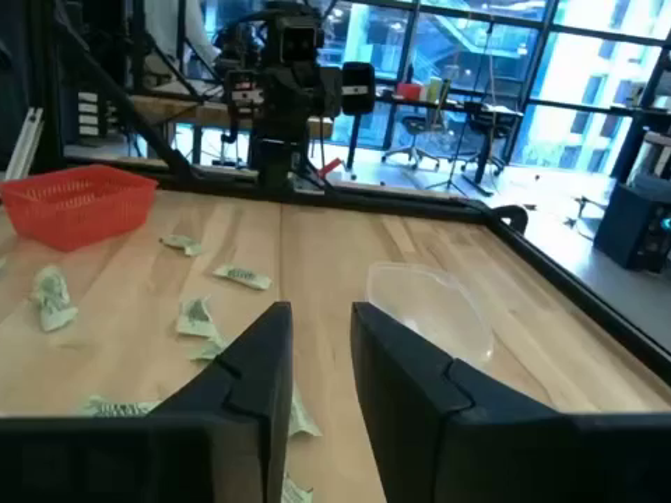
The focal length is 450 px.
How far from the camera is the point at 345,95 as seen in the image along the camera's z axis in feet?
1.93

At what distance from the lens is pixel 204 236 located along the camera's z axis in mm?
567

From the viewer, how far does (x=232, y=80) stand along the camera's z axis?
0.54 meters

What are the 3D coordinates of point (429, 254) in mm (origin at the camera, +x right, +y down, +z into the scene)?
(125, 5, 633)

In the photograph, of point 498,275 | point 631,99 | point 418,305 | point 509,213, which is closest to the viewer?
point 418,305

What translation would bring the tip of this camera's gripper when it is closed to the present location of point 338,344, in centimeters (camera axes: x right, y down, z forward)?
(0.3, 6.3, 29.3)

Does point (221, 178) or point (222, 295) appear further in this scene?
point (221, 178)

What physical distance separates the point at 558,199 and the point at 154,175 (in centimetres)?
425.6

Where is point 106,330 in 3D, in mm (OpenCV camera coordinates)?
(-189, 65, 360)

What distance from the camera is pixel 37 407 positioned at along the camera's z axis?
276 mm

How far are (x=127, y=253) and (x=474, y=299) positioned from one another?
15.46 inches

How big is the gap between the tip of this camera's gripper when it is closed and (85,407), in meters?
0.24

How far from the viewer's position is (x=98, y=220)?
0.48m

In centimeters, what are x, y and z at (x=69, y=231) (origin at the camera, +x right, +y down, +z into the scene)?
(-28.1, -2.1, 45.4)

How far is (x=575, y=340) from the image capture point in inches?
19.04

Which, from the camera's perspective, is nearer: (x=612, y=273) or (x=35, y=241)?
(x=35, y=241)

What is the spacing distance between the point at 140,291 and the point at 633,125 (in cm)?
463.6

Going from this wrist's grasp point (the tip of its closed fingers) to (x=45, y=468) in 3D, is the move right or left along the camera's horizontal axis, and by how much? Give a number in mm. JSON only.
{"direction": "left", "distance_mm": 22}

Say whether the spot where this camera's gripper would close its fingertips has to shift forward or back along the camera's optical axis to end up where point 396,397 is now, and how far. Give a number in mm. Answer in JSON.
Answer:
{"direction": "back", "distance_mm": 32}

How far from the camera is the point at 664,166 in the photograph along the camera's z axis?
3662 mm

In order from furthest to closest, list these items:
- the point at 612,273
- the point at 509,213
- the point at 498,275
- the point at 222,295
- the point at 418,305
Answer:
the point at 612,273 → the point at 509,213 → the point at 498,275 → the point at 418,305 → the point at 222,295

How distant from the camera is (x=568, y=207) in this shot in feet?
13.57

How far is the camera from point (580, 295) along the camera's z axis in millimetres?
560

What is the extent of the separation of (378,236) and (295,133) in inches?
8.45

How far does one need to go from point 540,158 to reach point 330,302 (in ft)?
15.28

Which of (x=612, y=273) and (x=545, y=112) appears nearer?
(x=612, y=273)

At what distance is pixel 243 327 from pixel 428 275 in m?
0.25
